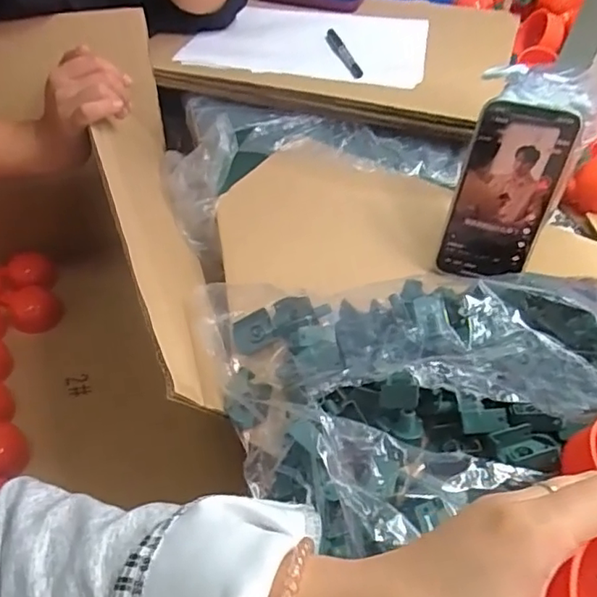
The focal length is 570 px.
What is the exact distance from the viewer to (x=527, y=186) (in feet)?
1.627

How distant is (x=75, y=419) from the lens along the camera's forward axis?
632mm

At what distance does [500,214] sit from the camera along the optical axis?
50.7cm

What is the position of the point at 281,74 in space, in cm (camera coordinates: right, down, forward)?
(-2.6, -27.8, 73.8)

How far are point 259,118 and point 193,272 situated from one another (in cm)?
29.1

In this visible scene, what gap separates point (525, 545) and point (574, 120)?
0.375 meters

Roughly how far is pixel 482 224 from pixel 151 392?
1.280ft

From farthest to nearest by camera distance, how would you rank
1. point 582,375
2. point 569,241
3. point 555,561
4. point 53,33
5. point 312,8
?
1. point 312,8
2. point 53,33
3. point 569,241
4. point 582,375
5. point 555,561

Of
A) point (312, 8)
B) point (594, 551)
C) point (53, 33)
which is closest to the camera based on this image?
point (594, 551)

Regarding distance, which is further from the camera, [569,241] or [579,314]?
[569,241]

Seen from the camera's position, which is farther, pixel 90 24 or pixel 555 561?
pixel 90 24

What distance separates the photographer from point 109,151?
1.824ft

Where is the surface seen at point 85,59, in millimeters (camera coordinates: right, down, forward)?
(-211, -234, 557)

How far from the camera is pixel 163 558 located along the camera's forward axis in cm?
24.2

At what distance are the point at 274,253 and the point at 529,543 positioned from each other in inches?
19.50

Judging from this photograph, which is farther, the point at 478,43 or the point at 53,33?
the point at 478,43

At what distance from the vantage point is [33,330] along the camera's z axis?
0.688 metres

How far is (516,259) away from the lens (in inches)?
20.33

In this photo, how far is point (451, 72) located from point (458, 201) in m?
0.577

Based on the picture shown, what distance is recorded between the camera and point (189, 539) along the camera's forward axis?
247mm

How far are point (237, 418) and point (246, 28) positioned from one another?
26.08 inches

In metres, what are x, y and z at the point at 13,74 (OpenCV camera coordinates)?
(-0.350, -0.273, 0.680)

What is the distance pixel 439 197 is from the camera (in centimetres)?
62.8
